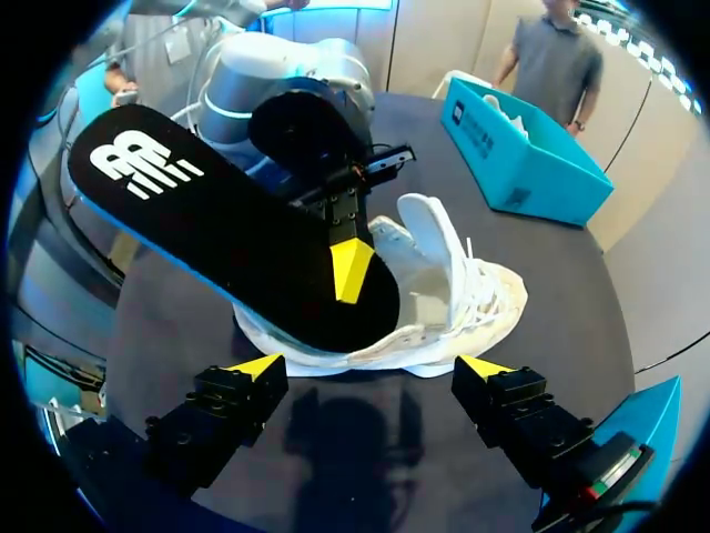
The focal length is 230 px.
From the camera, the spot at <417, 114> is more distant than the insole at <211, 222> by 45 cm.
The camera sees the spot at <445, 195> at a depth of 36 cm.
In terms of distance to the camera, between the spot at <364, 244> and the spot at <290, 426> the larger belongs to the spot at <290, 426>.
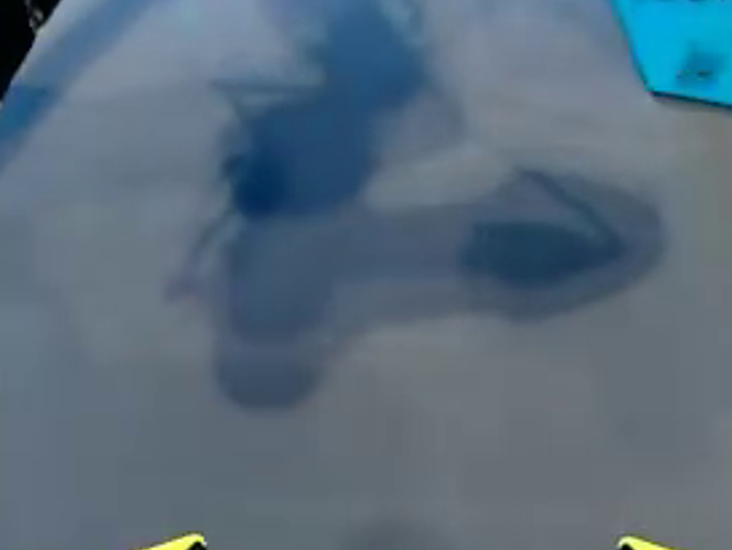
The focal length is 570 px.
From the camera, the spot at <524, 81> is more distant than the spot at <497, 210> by 6 cm.
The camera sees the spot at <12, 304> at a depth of 38 cm.
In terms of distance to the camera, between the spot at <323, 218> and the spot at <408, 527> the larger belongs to the spot at <323, 218>.
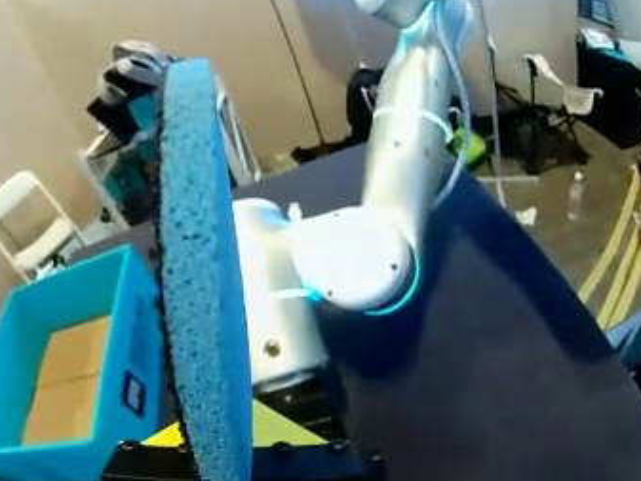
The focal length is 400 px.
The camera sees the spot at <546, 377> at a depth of 44 cm.
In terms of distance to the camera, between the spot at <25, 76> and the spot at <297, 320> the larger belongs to the spot at <25, 76>.
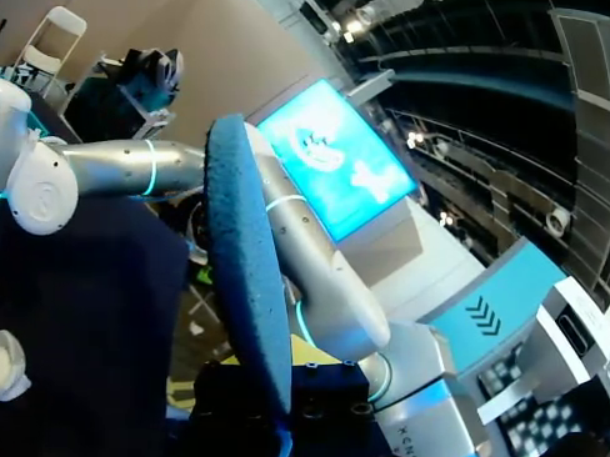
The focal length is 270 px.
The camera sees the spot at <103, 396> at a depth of 34 cm.
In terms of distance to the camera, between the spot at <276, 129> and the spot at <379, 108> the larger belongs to the spot at <379, 108>.
